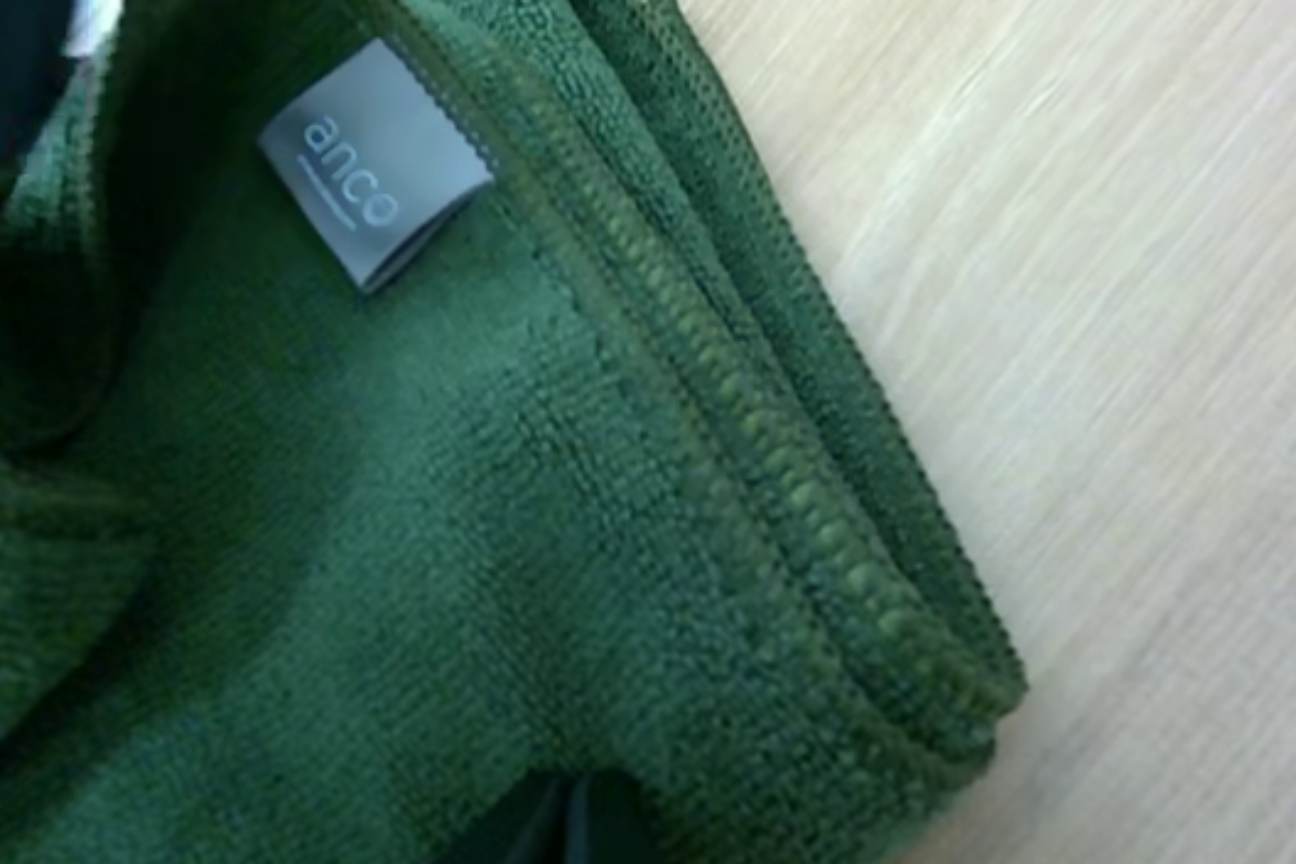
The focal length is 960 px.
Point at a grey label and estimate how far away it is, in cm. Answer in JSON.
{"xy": [374, 165], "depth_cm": 13.2}
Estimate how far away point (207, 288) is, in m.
0.147
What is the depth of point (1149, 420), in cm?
12.9
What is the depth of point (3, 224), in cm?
14.7
